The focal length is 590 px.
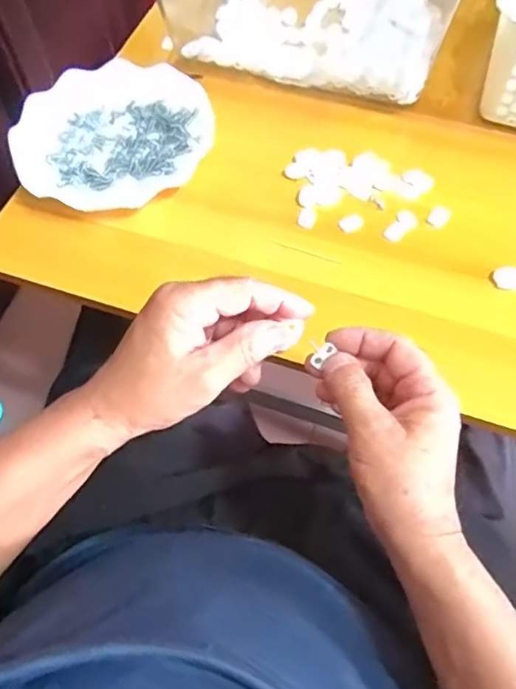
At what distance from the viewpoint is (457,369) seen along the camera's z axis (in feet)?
1.521

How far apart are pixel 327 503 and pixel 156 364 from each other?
0.188m

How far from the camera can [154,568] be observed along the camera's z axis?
34.5 centimetres

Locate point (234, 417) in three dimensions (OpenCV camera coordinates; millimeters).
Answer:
(-22, 69, 556)

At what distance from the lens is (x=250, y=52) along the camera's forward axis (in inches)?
23.68

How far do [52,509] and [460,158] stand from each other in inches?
17.64

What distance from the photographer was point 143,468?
1.554 feet

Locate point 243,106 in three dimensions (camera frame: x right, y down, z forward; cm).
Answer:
(-1.3, -22.7, 56.3)

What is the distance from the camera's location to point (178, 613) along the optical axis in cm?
29.8

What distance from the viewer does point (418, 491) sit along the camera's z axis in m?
0.318

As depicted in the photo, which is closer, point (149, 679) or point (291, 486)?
point (149, 679)

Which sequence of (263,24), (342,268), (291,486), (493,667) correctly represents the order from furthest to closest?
1. (263,24)
2. (342,268)
3. (291,486)
4. (493,667)

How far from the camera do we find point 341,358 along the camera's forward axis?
36.8 centimetres

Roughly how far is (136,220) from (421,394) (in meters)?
0.313

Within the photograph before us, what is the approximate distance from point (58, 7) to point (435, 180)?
77.5 centimetres

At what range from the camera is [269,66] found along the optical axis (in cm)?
59.4

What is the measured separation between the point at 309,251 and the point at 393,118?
0.174 m

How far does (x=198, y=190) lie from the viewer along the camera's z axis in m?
0.526

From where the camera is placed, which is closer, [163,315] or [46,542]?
[163,315]

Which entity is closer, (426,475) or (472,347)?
(426,475)

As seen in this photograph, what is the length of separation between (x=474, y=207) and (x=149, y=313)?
318mm

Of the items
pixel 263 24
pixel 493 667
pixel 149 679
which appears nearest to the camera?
pixel 149 679

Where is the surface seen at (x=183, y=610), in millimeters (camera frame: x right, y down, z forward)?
(-38, 136, 300)
